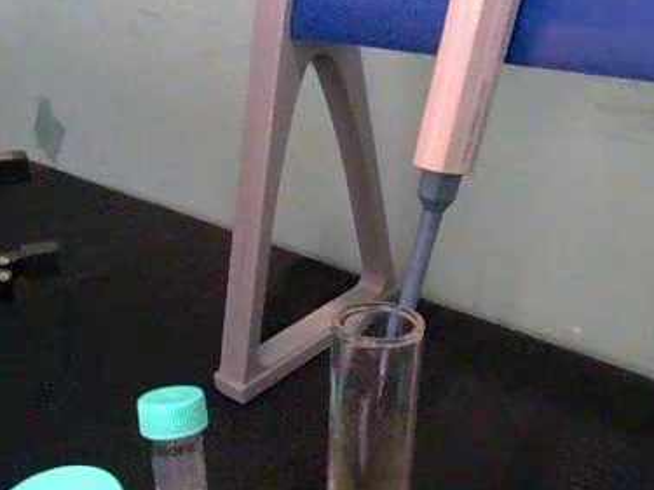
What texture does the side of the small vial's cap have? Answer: The side of the cap has fine vertical ridges.
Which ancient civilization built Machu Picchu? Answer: Machu Picchu was built by the Inca.
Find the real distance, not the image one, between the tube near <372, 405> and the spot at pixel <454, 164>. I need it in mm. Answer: A string stretched from the tube near <372, 405> to the spot at pixel <454, 164> would measure 177 mm.
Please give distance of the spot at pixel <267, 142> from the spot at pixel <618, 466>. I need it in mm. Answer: A string stretched from the spot at pixel <267, 142> to the spot at pixel <618, 466> would measure 254 mm.
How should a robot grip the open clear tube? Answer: Grip it gently around its sides and keep it upright, as it looks like glass and could break or spill.
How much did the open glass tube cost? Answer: I can't tell its price from the photo.
